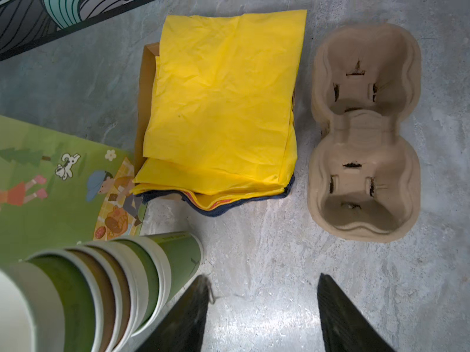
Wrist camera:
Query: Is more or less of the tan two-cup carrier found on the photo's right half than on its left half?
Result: more
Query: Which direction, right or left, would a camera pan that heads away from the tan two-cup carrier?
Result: left
